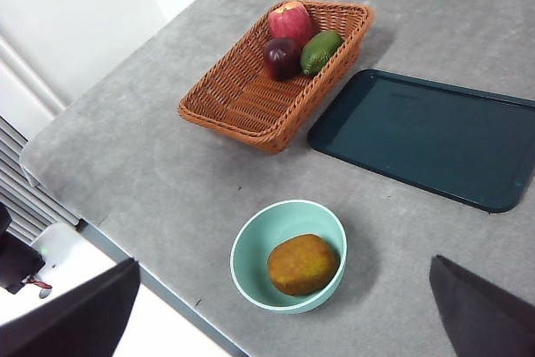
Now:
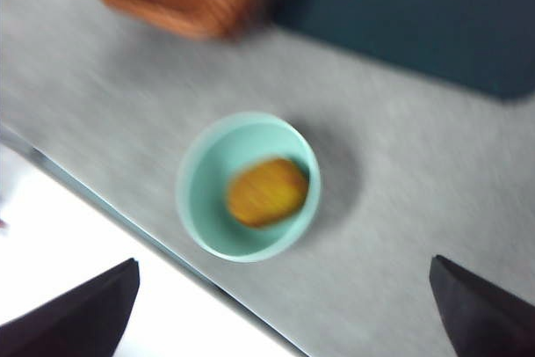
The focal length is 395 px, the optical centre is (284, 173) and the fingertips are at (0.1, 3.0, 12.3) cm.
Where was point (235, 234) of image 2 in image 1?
[269, 295]
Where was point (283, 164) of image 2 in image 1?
[318, 240]
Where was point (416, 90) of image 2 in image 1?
[421, 197]
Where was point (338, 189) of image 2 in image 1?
[359, 271]
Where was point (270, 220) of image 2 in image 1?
[302, 283]
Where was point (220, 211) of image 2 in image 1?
[257, 277]
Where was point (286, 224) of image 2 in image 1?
[314, 293]
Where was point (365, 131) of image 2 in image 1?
[381, 226]
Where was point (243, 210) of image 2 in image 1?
[281, 272]
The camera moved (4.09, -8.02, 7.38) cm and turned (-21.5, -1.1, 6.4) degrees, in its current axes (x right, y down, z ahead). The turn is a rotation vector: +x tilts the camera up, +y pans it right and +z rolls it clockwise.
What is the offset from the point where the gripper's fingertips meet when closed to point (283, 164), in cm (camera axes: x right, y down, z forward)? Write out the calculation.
Match in image 1: (318, 240)
Lens distortion: small
Without the rotation = (318, 240) rotated by (21.5, 1.1, -6.4) degrees = (325, 85)
Parallax in y = 85 - 164 = -79 px
Pixels from centre = 85 - 173 = -88 px
Depth = (focal length * move down - pixels from centre * move ahead) / parallax = (395 * (-8.02) - (-88) * 7.38) / (-79) = (-3167.9 - (-649.44)) / (-79) = -2518.46 / (-79) = 31.9 cm
Right of the camera = (x - centre x) * depth / focal length = (283 - 284) * 31.9 / 395 = -0.1 cm
Down from the camera = (y - centre y) * depth / focal length = (164 - 173) * 31.9 / 395 = -0.7 cm
From the fingertips = (right, down, depth) - fingertips = (-0.1, -0.7, 31.9) - (0.1, 3.0, 12.3) = (-0.2, -3.7, 19.6) cm
Between the fingers? no
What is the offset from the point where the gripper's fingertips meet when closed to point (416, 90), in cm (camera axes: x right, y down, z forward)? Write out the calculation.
Match in image 1: (421, 197)
Lens distortion: small
Without the rotation = (421, 197) rotated by (21.5, 1.1, -6.4) degrees = (431, 27)
Parallax in y = 27 - 90 = -63 px
Pixels from centre = 27 - 173 = -146 px
Depth = (focal length * move down - pixels from centre * move ahead) / parallax = (395 * (-8.02) - (-146) * 7.38) / (-63) = (-3167.9 - (-1077.48)) / (-63) = -2090.42 / (-63) = 33.2 cm
Right of the camera = (x - centre x) * depth / focal length = (416 - 284) * 33.2 / 395 = 11.1 cm
Down from the camera = (y - centre y) * depth / focal length = (90 - 173) * 33.2 / 395 = -7.0 cm
From the fingertips = (right, down, depth) - fingertips = (11.1, -7.0, 33.2) - (0.1, 3.0, 12.3) = (11.0, -10.0, 20.9) cm
Between the fingers? no
